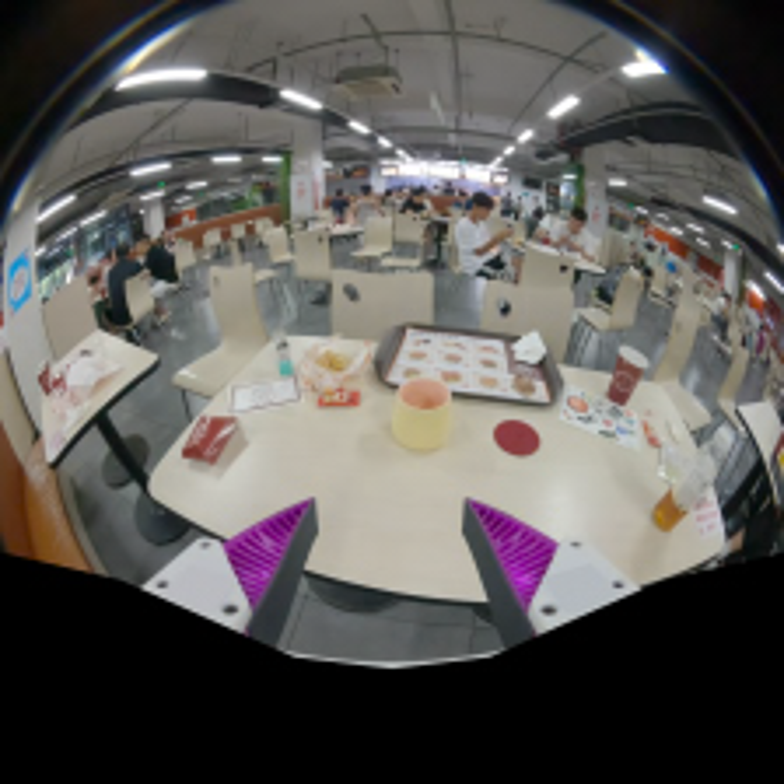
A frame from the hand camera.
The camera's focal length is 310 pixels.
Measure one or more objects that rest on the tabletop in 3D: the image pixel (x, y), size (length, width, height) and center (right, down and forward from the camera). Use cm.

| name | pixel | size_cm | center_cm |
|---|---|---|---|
| yellow cup | [421, 418] | [9.6, 8.9, 8.9] | [4.9, 3.9, 51.0] |

